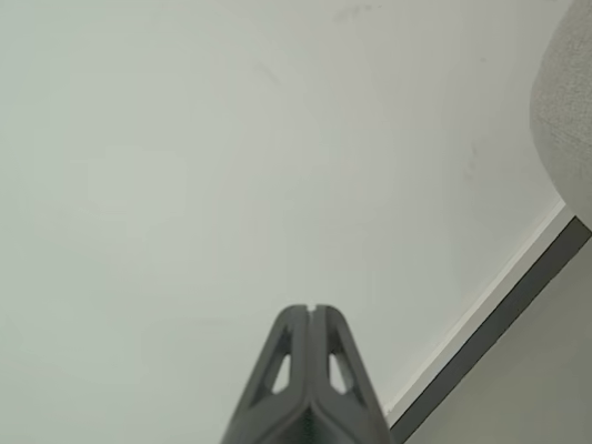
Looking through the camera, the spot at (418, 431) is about 34.0 in away.
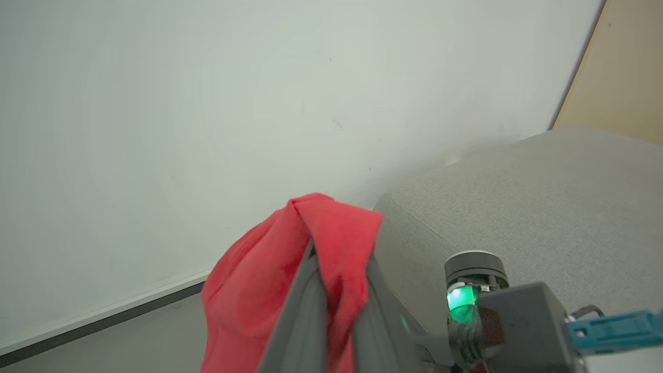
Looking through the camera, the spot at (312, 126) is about 27.1 in away.
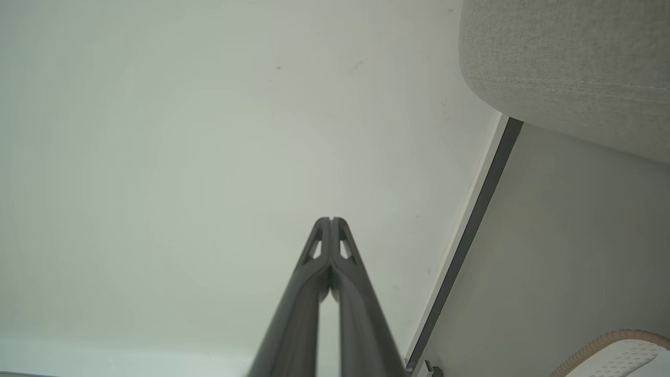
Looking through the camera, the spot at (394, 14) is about 19.7 in away.
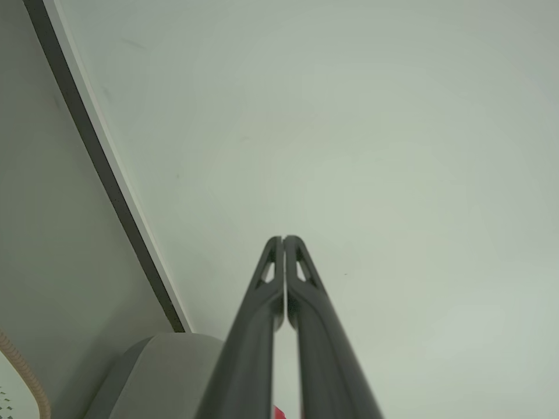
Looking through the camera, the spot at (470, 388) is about 40.9 in away.
